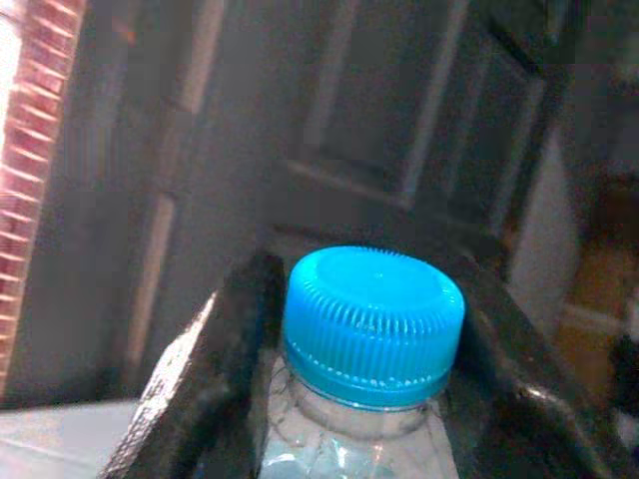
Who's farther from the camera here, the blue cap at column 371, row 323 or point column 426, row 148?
Point column 426, row 148.
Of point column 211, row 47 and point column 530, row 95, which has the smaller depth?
Point column 211, row 47.
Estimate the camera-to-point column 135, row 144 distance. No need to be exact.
40 centimeters.
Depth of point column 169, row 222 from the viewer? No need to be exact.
45 centimeters.
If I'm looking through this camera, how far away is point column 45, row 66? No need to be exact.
36 centimeters.
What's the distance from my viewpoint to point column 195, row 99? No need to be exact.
42 centimeters.
